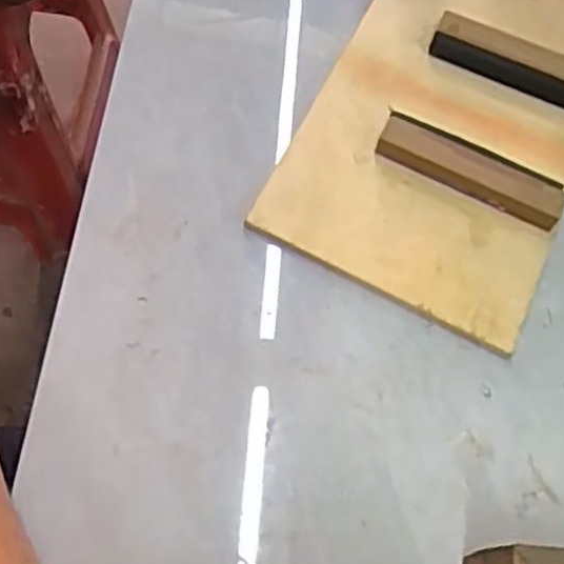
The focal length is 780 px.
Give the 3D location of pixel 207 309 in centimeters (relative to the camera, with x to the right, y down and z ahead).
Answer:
(-3.7, 1.3, 39.5)

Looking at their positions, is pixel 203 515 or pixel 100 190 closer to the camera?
pixel 203 515

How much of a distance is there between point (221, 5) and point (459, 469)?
0.963 feet

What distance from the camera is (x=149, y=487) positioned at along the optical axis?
0.362 m

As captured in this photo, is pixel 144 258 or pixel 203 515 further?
pixel 144 258

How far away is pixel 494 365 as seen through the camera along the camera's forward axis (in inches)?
15.49

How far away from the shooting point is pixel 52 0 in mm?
1156

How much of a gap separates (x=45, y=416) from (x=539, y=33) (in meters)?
0.353

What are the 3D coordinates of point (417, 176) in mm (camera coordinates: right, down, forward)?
(72, -57, 420)

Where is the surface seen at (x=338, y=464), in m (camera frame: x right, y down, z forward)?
(0.025, 0.080, 0.374)

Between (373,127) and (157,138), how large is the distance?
0.392ft

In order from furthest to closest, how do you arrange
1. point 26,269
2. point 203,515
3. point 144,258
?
point 26,269, point 144,258, point 203,515

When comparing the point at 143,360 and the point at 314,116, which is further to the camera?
the point at 314,116

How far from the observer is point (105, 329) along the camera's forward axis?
0.383 metres

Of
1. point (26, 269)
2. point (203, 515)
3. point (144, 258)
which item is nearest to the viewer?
point (203, 515)

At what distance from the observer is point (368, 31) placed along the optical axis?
17.79 inches

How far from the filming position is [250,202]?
41.4 centimetres

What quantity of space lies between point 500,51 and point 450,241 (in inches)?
4.73

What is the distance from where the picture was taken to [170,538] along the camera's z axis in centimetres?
35.8

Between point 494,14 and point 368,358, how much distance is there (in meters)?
0.231

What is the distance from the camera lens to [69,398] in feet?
1.209

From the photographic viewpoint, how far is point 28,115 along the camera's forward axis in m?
0.884

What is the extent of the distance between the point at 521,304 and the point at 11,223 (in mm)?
841
